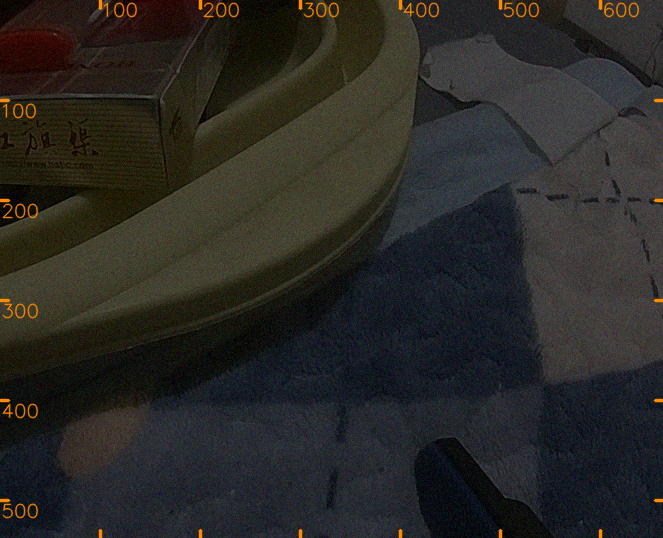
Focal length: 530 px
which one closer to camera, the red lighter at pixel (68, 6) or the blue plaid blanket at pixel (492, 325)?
The red lighter
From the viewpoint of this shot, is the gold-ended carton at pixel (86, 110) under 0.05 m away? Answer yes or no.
No
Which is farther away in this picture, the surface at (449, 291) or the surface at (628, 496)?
The surface at (449, 291)
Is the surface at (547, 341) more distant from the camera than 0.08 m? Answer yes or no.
Yes
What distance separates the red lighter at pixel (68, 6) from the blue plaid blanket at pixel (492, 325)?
Roughly 0.152 m
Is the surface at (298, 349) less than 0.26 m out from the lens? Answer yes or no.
Yes
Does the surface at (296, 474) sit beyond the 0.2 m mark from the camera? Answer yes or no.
No
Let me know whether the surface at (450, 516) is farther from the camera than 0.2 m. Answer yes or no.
No
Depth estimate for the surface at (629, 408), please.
Roughly 0.155 m
